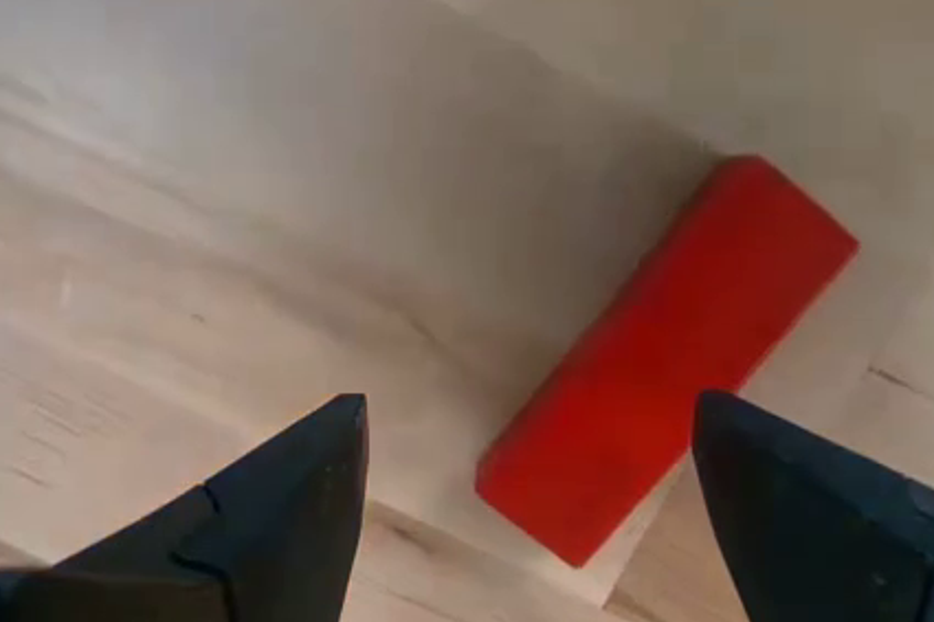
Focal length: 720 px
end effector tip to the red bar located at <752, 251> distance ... 0.046m
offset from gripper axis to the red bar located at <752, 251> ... right: 0.036m and up: 0.022m
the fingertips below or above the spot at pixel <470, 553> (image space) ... above
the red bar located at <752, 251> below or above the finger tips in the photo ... above
